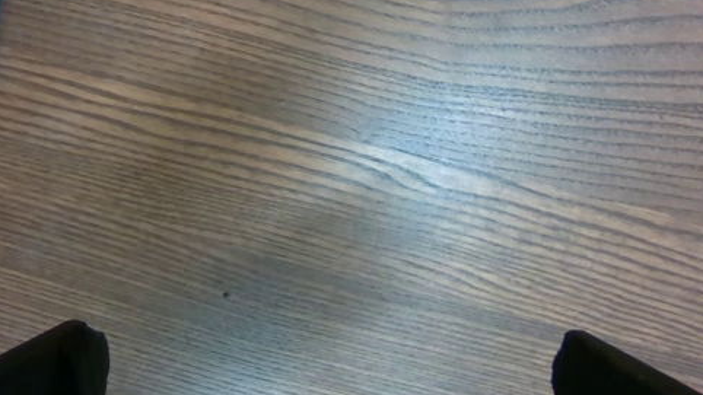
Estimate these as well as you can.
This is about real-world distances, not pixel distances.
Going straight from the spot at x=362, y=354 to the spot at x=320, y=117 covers 132mm.
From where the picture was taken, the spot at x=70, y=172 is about 246mm away.
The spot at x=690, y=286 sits 270mm from the camera.
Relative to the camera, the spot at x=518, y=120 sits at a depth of 255mm.
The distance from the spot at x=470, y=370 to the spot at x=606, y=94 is 167mm.
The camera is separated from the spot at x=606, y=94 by 257mm.
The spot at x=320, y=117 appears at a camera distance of 250mm.
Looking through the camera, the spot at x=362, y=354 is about 264mm away.
